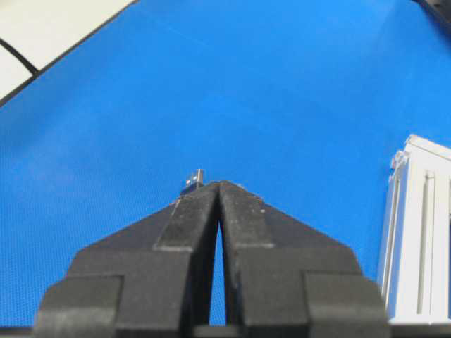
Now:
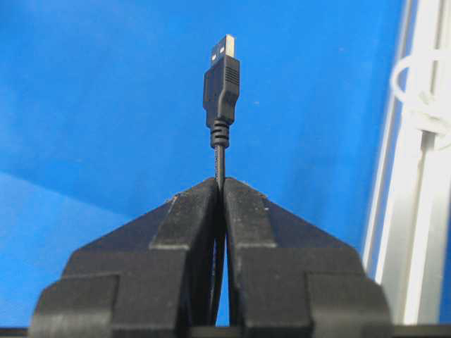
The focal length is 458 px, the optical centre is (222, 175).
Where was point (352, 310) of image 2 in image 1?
on the gripper
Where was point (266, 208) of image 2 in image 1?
on the gripper
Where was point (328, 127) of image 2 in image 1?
out of view
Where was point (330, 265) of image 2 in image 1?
on the gripper
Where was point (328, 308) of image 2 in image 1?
on the gripper
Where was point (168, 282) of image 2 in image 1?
on the gripper
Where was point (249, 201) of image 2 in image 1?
on the gripper
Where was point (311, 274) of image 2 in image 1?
on the gripper
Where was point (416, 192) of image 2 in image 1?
out of view
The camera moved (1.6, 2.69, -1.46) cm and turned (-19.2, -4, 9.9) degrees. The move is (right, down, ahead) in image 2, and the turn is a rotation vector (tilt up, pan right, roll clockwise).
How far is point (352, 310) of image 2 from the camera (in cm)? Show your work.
Same point in image 1: it moves with the camera, so can't triangulate
Depth by eye ≈ 6.6 cm
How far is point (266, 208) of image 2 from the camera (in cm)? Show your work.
Same point in image 1: it moves with the camera, so can't triangulate
Depth by eye ≈ 11.5 cm
